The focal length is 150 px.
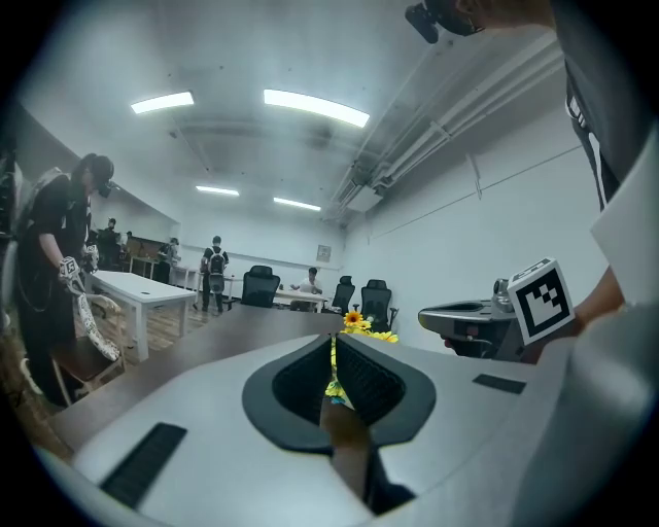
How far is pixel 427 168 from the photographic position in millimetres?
2169

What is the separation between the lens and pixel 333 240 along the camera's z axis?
5482 millimetres

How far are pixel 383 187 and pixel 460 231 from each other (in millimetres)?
1815

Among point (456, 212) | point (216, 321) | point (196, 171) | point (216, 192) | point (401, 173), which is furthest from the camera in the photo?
point (216, 192)

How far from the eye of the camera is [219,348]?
17.78 inches

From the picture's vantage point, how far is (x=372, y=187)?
2.860m

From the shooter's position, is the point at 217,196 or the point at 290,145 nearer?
the point at 290,145

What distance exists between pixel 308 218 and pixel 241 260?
2654 millimetres

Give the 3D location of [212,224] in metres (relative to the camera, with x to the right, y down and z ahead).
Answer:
(-3.845, -1.209, 4.321)

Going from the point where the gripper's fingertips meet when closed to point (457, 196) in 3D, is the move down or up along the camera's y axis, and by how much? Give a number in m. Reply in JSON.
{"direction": "up", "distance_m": 0.930}

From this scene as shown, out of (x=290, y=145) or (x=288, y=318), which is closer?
(x=288, y=318)

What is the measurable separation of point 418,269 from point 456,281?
0.674m

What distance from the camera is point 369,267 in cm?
367.4

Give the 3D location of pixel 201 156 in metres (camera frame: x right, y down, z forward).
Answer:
(-3.062, -2.501, 2.638)

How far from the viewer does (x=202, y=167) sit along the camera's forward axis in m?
2.988

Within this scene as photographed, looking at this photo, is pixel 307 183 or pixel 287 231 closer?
pixel 307 183

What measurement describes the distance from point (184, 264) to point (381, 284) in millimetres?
5756

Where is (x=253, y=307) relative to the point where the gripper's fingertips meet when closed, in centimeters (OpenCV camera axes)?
(-66.1, 33.9, 111.7)

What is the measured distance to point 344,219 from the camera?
5.276 m

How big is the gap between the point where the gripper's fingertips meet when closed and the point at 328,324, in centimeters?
101.7

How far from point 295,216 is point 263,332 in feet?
16.116

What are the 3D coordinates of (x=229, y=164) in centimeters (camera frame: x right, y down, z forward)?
(-243.7, -236.5, 300.4)

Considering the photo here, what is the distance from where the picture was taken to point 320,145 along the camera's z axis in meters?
2.511

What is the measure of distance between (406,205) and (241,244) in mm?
4746

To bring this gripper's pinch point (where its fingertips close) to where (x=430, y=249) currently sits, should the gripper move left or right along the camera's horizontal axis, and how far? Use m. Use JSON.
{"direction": "right", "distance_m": 1.475}

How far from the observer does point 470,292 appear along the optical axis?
139.3 centimetres

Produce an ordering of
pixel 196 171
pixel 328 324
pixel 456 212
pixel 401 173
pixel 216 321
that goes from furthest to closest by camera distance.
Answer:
pixel 196 171
pixel 401 173
pixel 456 212
pixel 328 324
pixel 216 321
